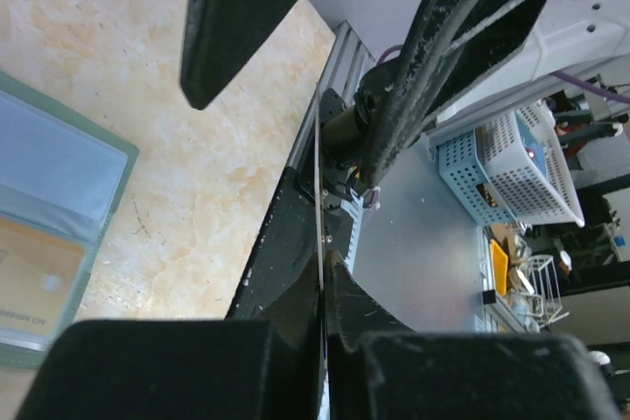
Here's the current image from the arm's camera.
Please determine whether the pale gold card located at 14,264 is within 14 cm of the gripper's fingertips in straight-line distance. Answer yes or no.
no
Which lateral side of the card holder located at 39,165, as seen in the photo, are the fingertips on?
right
Would going 13 cm forward take the gripper's fingertips beyond the card holder located at 39,165? Answer yes or no.
yes
